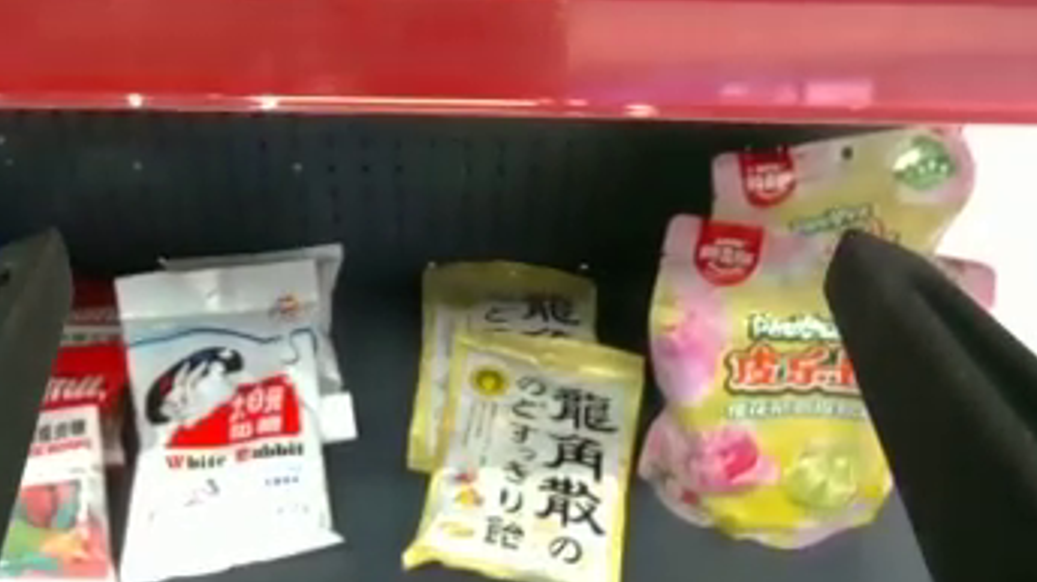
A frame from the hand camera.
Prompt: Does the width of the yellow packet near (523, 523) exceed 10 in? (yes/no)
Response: no

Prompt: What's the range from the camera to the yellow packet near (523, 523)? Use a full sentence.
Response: Along the camera's viewing axis, the yellow packet near (523, 523) is 622 mm out.

